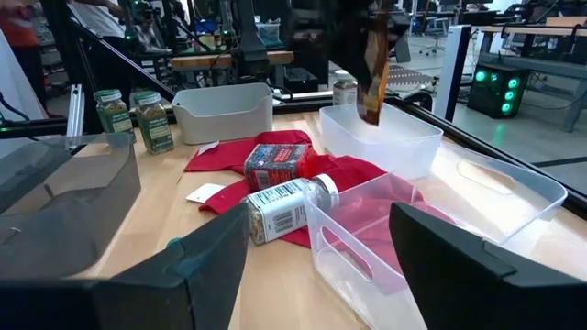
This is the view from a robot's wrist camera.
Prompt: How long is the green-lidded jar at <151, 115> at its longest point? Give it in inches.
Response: about 4.5 in

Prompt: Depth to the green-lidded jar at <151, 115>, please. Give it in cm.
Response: about 53.3 cm

